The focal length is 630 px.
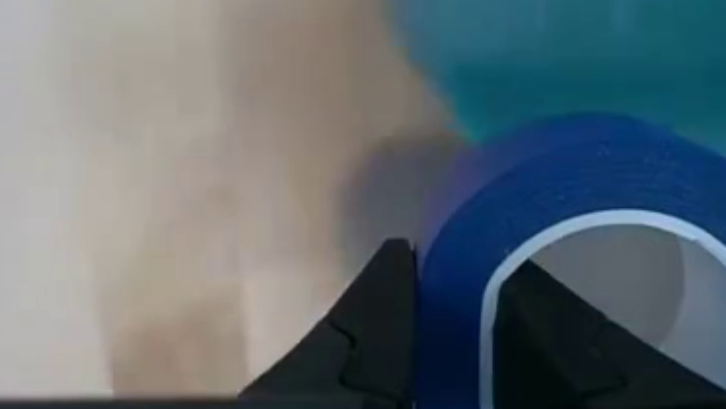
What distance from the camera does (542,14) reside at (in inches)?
8.76

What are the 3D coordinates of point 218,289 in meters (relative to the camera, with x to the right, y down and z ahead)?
(-0.051, 0.030, 0.233)

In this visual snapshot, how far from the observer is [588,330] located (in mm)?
72

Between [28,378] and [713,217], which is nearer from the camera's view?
[713,217]

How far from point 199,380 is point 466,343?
17.7cm

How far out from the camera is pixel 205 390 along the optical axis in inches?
9.61

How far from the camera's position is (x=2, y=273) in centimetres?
21.6

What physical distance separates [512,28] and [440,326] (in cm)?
16.2

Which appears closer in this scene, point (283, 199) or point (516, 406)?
point (516, 406)

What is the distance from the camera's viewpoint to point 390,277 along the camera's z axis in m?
0.089

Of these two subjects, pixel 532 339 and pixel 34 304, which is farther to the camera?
pixel 34 304

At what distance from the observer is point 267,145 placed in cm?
22.1

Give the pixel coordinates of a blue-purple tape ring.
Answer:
(625,298)

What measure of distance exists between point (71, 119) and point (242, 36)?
6.1cm

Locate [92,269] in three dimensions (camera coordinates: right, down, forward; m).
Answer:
(-0.092, 0.022, 0.222)

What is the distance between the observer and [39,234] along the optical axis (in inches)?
8.44

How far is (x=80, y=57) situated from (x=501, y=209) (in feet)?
0.535

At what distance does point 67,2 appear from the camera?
0.639 feet
